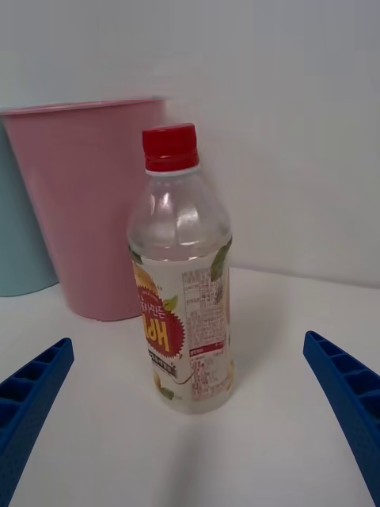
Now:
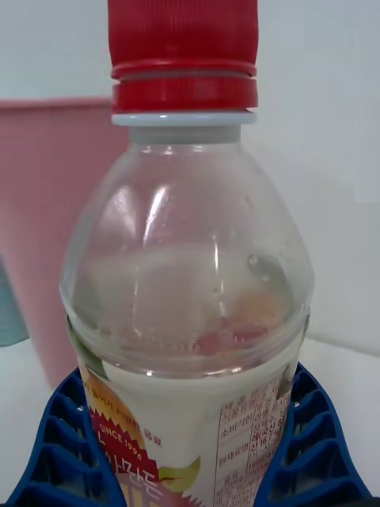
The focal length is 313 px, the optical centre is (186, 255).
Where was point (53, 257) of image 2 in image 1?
[77, 204]
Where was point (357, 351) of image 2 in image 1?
[294, 276]
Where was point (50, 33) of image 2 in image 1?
[56, 57]
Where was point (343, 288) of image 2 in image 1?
[279, 230]
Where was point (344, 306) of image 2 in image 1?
[282, 244]
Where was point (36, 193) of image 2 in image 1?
[67, 163]
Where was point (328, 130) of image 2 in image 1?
[255, 117]
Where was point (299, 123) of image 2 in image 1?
[235, 113]
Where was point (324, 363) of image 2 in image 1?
[269, 284]
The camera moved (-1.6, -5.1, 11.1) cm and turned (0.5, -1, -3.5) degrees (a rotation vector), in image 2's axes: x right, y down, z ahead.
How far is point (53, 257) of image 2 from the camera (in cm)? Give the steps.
Match in image 1: (77, 204)
Lens distortion: small
Corrected for the turn = (77, 204) rotated by (-0.5, 1, 3.5) degrees = (86, 201)
Parallax in y = 201 - 257 = -56 px
Pixels from centre = 201 - 255 = -54 px
Depth = (focal length × move down - pixels from centre × move ahead) / parallax = (313 × (-5.1) - (-54) × 11.1) / (-56) = (-1596.3 - (-599.4)) / (-56) = -996.9 / (-56) = 17.8 cm
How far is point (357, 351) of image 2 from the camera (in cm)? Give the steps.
Match in image 1: (294, 276)
Lens distortion: small
Corrected for the turn = (294, 276) rotated by (-0.5, 1, 3.5) degrees = (299, 286)
Parallax in y = 286 - 351 = -65 px
Pixels from centre = 286 - 255 = 31 px
Depth = (focal length × move down - pixels from centre × move ahead) / parallax = (313 × (-5.1) - 31 × 11.1) / (-65) = (-1596.3 - 344.1) / (-65) = -1940.4 / (-65) = 29.9 cm
